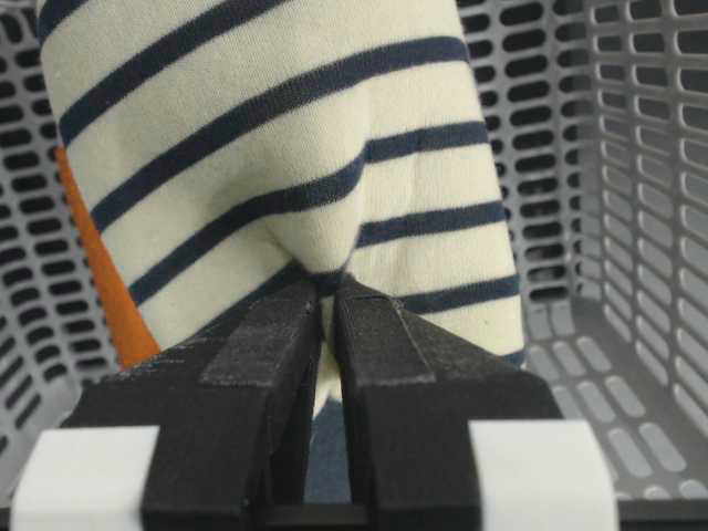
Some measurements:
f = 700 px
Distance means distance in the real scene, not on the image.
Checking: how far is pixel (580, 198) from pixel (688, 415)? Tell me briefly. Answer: Roughly 14.9 centimetres.
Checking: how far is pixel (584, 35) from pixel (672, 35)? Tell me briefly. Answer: Roughly 9.1 centimetres.
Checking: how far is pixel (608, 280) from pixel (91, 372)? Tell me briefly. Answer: Roughly 34.9 centimetres.
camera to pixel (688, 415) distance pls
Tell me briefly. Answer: 36.2 centimetres from the camera.
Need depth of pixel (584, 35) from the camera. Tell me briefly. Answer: 39.2 centimetres or so.
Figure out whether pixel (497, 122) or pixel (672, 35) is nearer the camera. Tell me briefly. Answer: Closer: pixel (672, 35)
